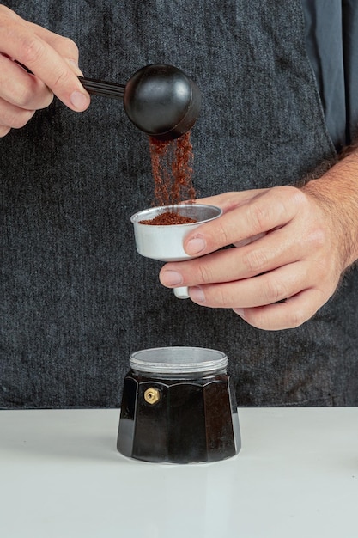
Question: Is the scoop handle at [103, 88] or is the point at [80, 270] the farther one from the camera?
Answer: point at [80, 270]

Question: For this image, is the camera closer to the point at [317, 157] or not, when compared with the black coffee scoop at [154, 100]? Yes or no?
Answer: No

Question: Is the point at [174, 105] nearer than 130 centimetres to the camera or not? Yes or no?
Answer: Yes

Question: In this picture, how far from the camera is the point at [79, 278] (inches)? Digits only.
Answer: 41.4

